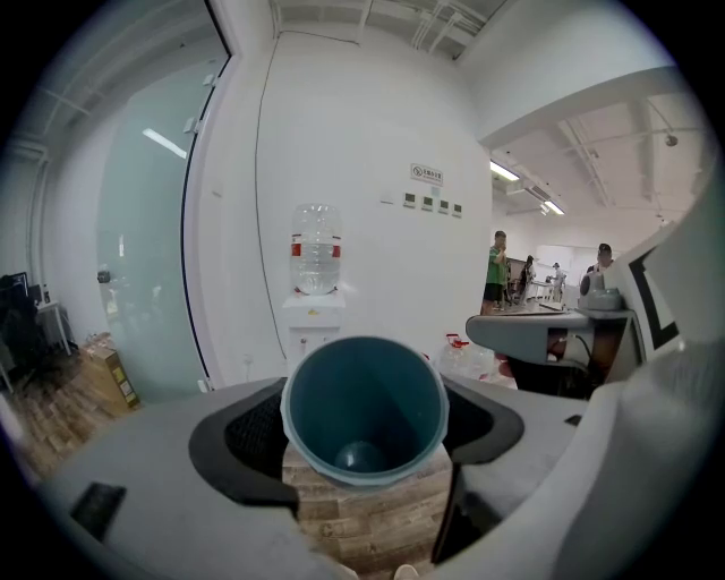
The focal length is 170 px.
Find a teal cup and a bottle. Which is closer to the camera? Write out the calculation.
Teal cup: pixel (364, 403), depth ≈ 10.3 cm
Bottle: pixel (315, 222), depth ≈ 74.2 cm
Depths: 10.3 < 74.2
Answer: teal cup
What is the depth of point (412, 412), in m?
0.086
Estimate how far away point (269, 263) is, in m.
0.920
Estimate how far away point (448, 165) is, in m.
1.036
